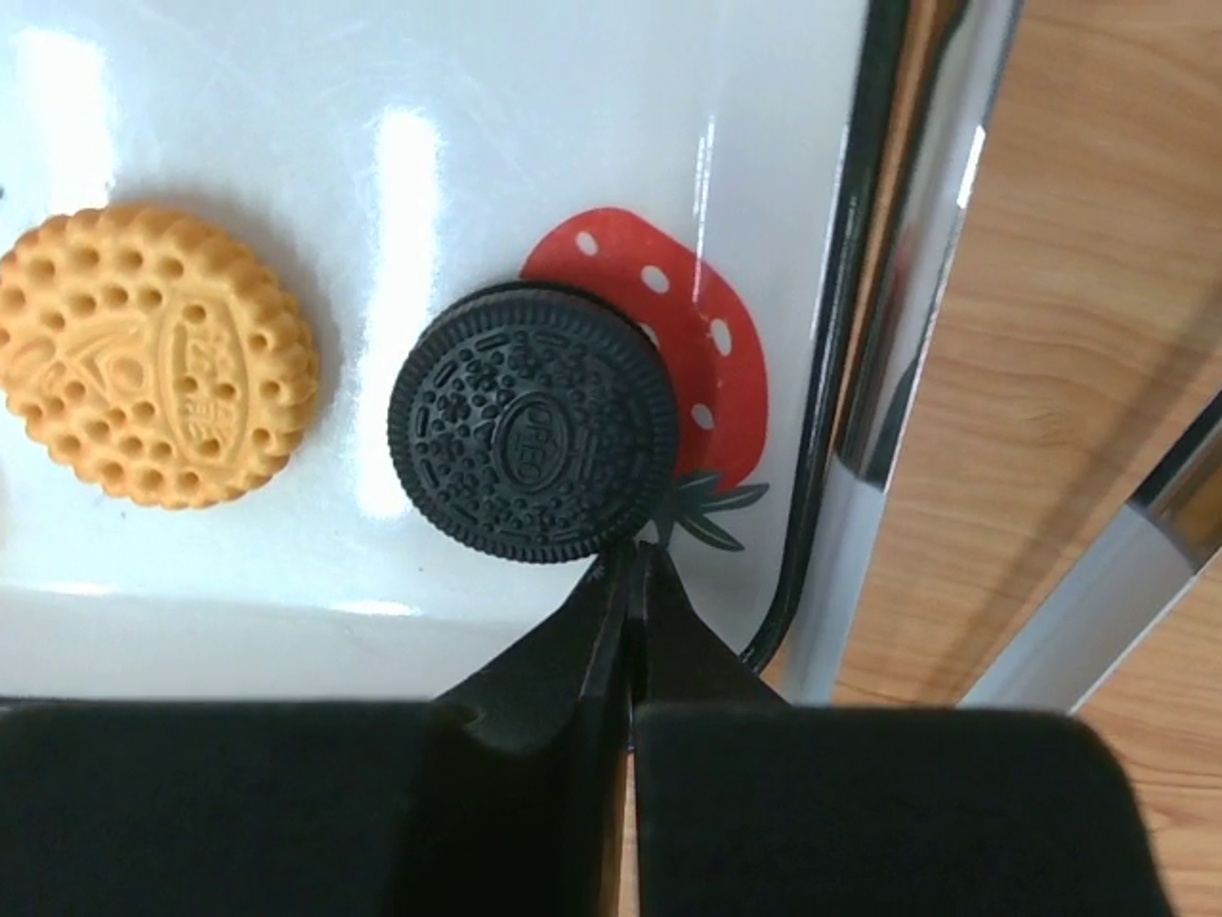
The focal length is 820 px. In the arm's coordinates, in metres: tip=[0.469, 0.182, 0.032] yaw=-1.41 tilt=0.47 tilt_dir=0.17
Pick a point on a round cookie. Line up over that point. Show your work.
Round cookie: at (146, 344)
Going straight down, the gripper lands at: (638, 552)
Gap right in the picture ~ -0.074 m
Gap up in the picture ~ 0.043 m
Picture right, in the arm's axes = (cos(yaw), sin(yaw)) = (cos(-1.41), sin(-1.41)) = (0.160, -0.987)
Picture up, in the arm's axes = (-sin(yaw), cos(yaw)) = (0.987, 0.160)
Move = gap right * picture right + gap up * picture up = -0.074 * (0.160, -0.987) + 0.043 * (0.987, 0.160) = (0.031, 0.080) m
Target = tip + move = (0.469, 0.182) + (0.031, 0.080) = (0.500, 0.262) m
Length of the move = sqrt(0.031**2 + 0.080**2) = 0.086 m
Lined up before moving (within 0.02 m)? 0.086 >= 0.02, so no
